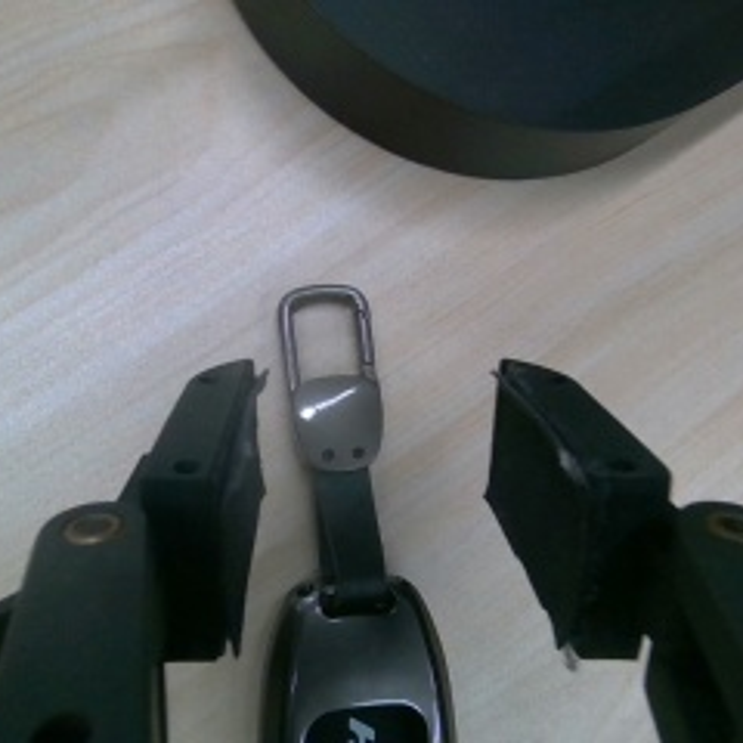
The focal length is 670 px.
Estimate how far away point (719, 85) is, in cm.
15.0
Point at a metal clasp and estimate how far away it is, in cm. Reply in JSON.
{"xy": [338, 400], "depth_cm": 14.6}
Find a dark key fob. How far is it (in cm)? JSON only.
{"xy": [354, 673], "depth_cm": 13.1}
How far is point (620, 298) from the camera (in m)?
0.173
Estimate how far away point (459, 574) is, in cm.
15.9
